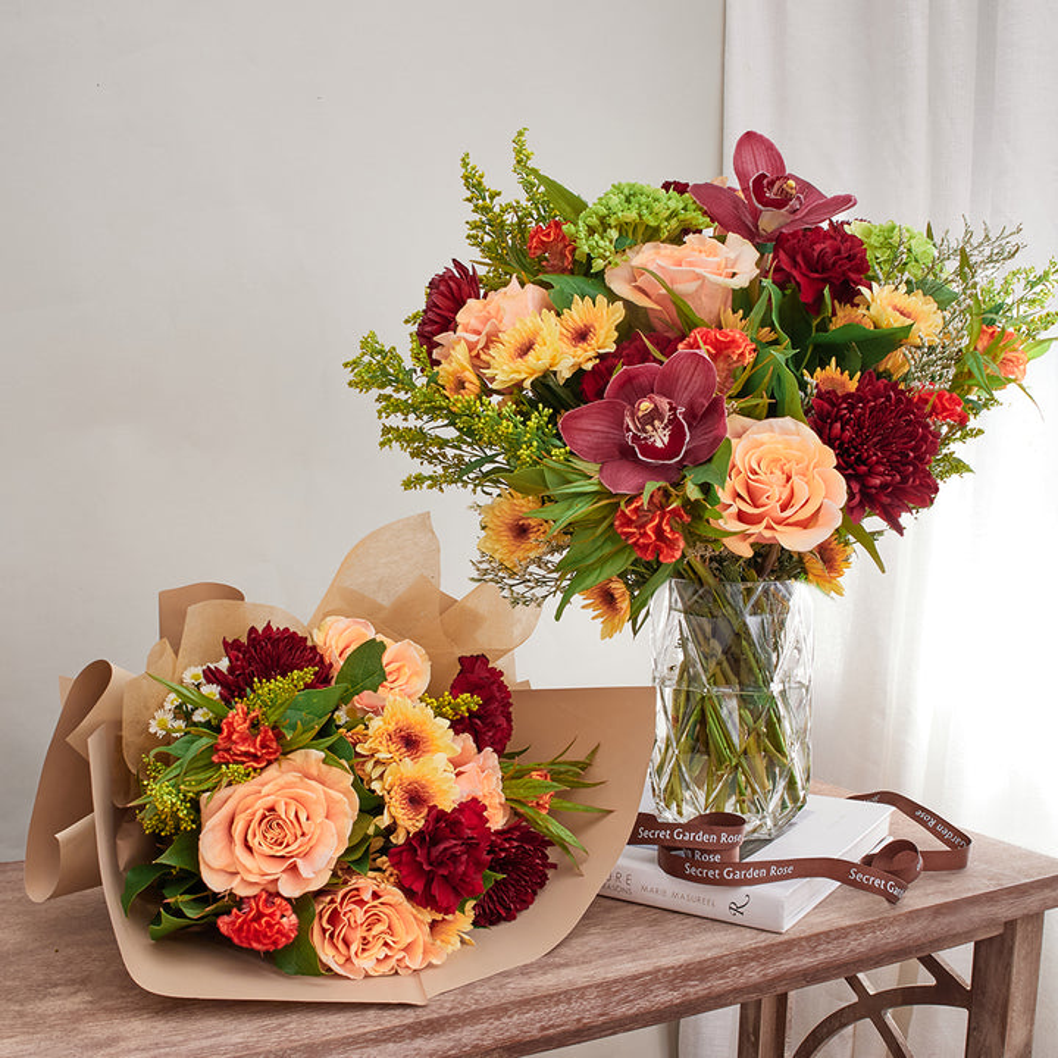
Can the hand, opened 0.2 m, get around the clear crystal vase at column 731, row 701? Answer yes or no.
yes
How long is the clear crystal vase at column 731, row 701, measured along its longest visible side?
0.196 m
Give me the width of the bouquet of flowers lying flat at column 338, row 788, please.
0.412 m
